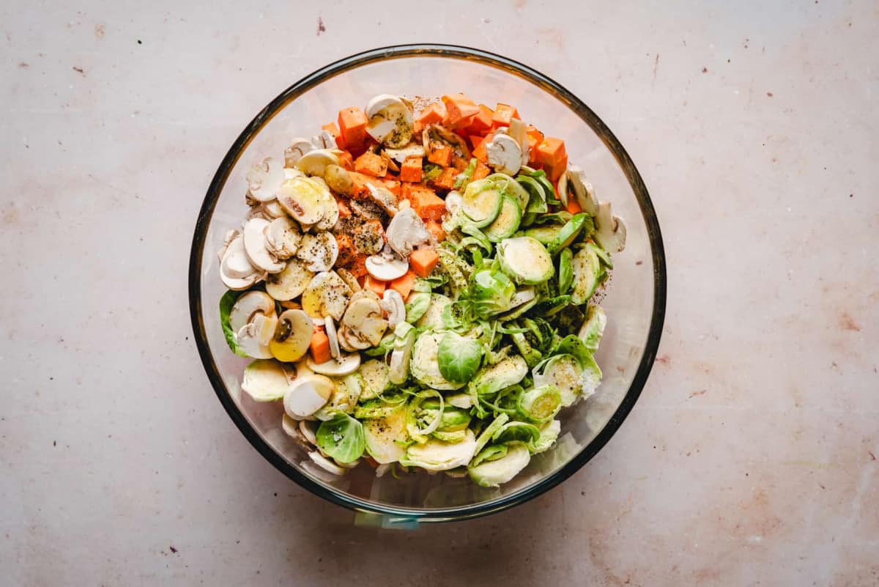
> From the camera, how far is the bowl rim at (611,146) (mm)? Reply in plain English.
In this image, the depth of the bowl rim at (611,146) is roughly 582 millimeters.
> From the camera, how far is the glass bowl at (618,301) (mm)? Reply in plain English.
In this image, the depth of the glass bowl at (618,301) is roughly 601 millimeters.
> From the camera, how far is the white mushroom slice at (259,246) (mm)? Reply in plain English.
In this image, the depth of the white mushroom slice at (259,246) is roughly 547 millimeters.
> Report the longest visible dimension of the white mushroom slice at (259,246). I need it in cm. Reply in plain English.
The longest measurement of the white mushroom slice at (259,246) is around 3.0 centimeters.
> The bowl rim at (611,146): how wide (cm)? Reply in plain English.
Edge to edge, the bowl rim at (611,146) spans 26.6 centimeters.
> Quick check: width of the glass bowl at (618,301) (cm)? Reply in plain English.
The real width of the glass bowl at (618,301) is roughly 27.2 centimeters.
